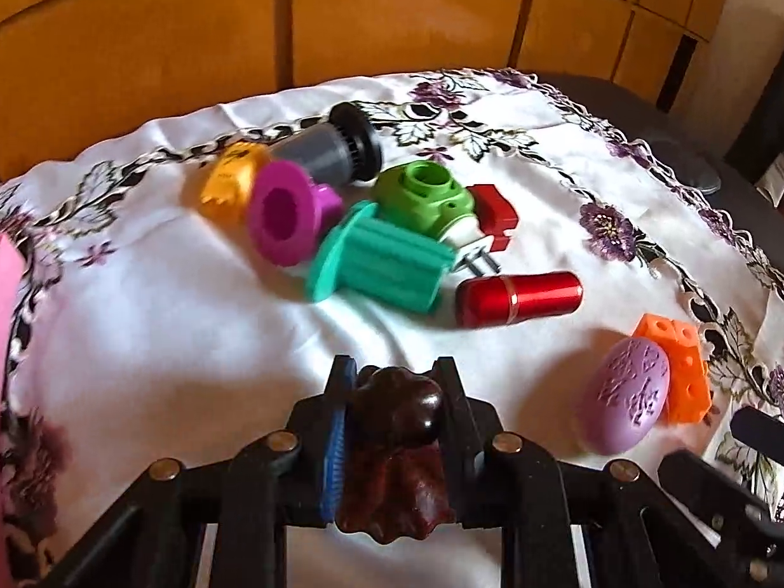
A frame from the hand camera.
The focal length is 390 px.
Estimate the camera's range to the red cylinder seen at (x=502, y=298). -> 18.2cm.
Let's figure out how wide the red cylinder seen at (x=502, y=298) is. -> 2.2cm.
